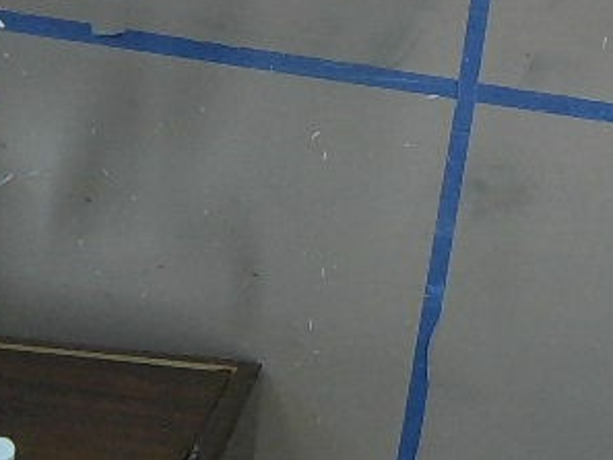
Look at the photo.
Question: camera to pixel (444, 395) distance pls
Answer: 19.9 inches

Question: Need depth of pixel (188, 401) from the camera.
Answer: 18.1 inches

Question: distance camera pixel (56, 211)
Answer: 19.9 inches

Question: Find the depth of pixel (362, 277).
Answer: 19.6 inches

